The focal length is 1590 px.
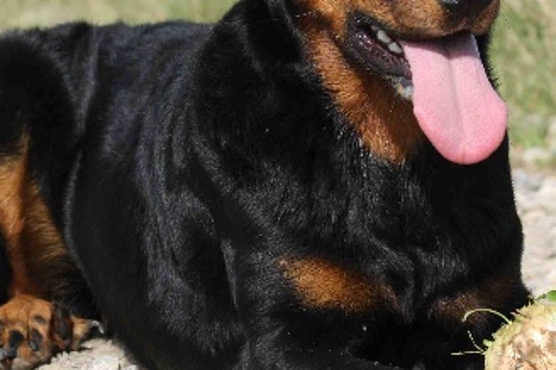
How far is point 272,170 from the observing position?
4.53 m

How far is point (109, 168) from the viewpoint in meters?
5.40

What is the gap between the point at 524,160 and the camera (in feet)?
23.6

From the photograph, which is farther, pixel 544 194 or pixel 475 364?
pixel 544 194

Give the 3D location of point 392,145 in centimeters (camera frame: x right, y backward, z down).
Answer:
(33, -454, -11)

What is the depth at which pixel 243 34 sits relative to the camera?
15.6 ft

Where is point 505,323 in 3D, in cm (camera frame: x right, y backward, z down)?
(63, -446, 38)

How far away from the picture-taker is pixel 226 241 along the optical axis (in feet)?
15.3

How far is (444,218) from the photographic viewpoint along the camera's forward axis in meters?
4.51

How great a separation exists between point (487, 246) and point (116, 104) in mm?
1654

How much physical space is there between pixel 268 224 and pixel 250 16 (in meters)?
0.67

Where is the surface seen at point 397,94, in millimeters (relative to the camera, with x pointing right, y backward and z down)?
(336, -4479, -255)

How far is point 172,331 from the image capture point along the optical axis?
16.2 feet

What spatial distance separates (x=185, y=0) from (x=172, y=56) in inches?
136

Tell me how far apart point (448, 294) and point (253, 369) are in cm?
58

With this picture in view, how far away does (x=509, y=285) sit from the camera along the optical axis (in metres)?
4.59

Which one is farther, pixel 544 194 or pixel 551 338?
pixel 544 194

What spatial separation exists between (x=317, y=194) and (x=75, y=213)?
1.45m

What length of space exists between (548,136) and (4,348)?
10.1 feet

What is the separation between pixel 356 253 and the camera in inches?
174
